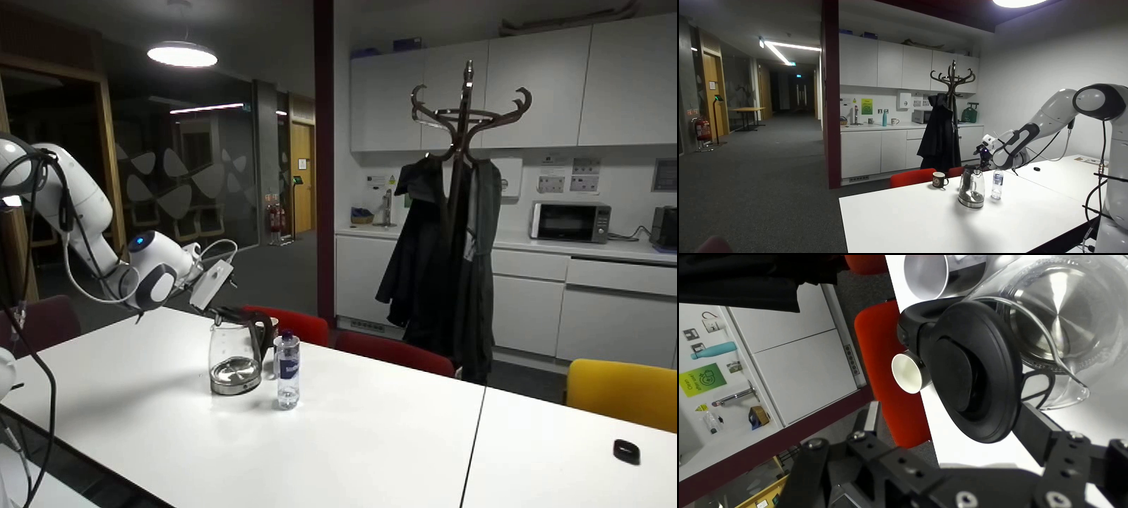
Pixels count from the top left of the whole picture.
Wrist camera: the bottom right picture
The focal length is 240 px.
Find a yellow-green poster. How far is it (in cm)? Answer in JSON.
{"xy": [703, 380], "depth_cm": 195.4}
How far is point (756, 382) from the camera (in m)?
1.75
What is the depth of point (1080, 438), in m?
0.11
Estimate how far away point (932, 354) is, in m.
0.24
